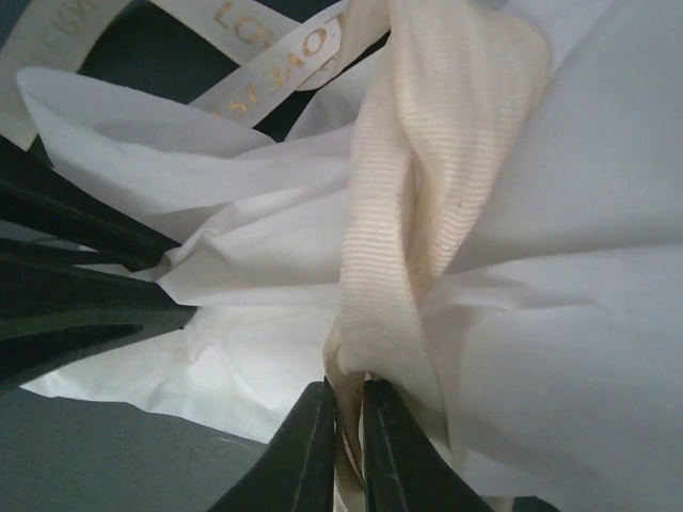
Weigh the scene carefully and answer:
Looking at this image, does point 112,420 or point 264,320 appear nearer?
point 264,320

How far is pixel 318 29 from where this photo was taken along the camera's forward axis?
0.136 metres

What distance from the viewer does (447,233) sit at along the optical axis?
0.099 m

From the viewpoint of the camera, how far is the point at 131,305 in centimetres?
10.5

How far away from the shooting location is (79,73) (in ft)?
0.563

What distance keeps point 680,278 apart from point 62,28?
23.3 cm

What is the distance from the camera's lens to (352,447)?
0.097m

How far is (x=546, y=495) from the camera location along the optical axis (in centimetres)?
11.4

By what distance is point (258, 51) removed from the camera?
14.4cm

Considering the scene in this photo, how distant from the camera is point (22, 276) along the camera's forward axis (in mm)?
84

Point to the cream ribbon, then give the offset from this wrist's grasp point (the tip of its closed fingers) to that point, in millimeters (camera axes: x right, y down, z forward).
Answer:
[395,213], offset (10, -43, -5)

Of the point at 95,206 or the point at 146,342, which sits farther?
the point at 146,342

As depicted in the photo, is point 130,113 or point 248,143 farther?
point 248,143

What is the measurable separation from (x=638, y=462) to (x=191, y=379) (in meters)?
0.130

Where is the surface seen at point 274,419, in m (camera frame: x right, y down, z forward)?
(-0.019, 0.049, 0.125)

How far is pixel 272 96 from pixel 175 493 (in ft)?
0.454

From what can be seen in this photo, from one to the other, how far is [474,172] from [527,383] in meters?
0.061

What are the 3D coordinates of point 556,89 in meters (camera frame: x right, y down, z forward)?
(0.064, -0.049, 0.121)
